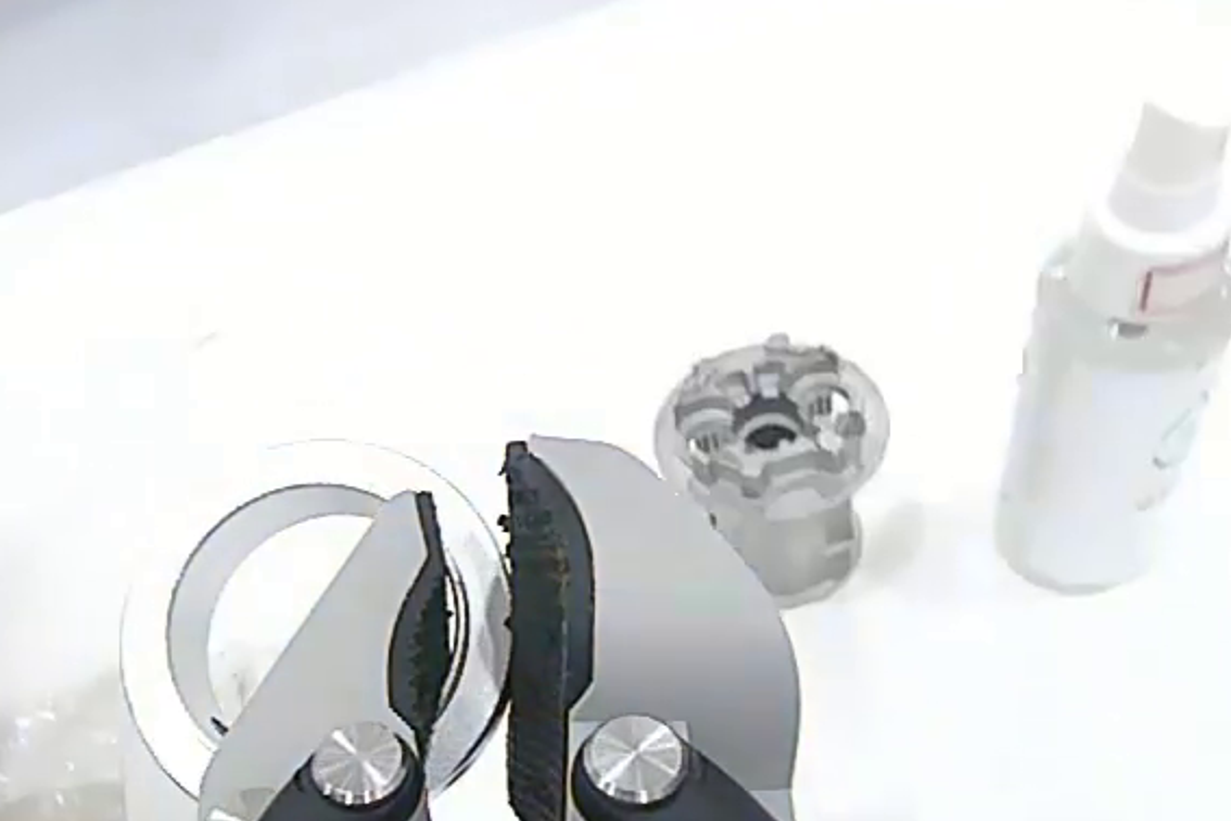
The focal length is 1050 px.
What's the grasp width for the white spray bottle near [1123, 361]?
3.9 cm.

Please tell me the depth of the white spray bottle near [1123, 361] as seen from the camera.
20.8 cm.

